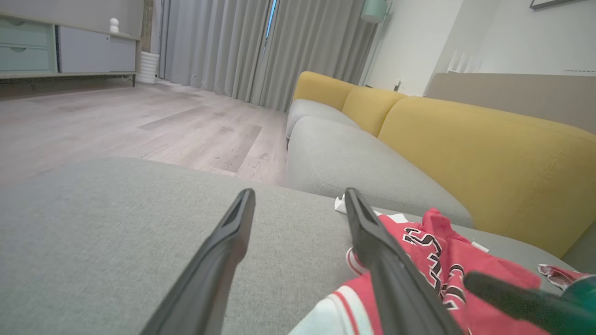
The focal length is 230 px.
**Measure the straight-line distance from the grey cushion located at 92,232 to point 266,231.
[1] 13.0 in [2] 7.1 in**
2

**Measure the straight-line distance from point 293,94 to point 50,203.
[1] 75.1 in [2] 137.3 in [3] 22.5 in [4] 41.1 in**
2

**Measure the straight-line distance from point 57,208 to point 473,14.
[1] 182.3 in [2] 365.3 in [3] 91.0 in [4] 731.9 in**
3

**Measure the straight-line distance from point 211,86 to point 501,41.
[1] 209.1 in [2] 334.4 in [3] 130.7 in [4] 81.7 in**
3

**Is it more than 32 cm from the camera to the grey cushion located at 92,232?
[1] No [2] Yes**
1

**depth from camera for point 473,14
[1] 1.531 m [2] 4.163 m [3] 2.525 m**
1

